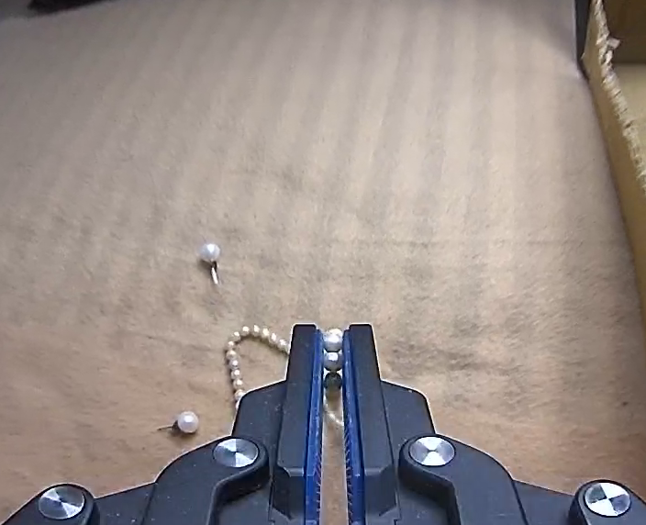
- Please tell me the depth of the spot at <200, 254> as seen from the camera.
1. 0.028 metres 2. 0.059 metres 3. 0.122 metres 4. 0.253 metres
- 4. 0.253 metres
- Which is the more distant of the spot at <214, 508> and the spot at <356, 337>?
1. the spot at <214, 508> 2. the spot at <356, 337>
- 2. the spot at <356, 337>
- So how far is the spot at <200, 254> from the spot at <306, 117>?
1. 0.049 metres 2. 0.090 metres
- 2. 0.090 metres
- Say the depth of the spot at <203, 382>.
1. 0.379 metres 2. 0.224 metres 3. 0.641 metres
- 2. 0.224 metres
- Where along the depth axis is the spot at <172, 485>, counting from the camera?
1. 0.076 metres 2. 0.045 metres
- 1. 0.076 metres
